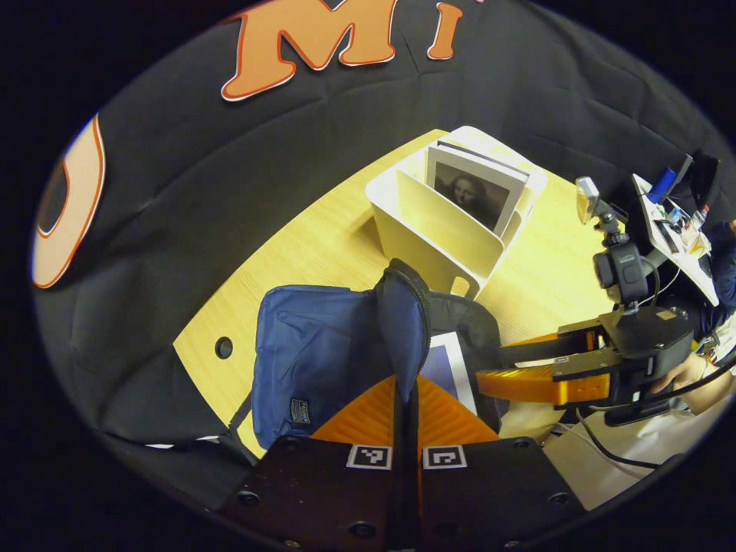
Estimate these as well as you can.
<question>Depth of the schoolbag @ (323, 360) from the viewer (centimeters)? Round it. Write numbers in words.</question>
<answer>thirty-three centimetres</answer>
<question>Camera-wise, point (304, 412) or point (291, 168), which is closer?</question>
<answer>point (304, 412)</answer>
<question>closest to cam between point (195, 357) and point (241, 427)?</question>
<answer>point (241, 427)</answer>
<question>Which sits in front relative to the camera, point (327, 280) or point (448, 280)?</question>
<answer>point (448, 280)</answer>
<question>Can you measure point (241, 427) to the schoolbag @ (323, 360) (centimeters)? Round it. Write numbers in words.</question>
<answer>twenty-nine centimetres</answer>
